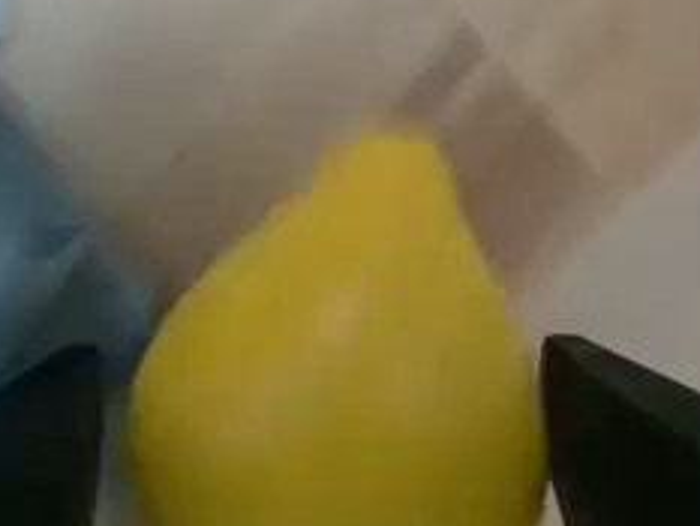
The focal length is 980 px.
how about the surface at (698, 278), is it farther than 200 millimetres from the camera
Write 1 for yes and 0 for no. 0
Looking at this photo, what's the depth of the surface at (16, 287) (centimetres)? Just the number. 9.8
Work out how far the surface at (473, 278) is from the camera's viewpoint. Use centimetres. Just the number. 9.5
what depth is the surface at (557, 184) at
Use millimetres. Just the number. 126
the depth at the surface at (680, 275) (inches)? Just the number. 5.2
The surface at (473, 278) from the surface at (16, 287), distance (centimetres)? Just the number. 4.6
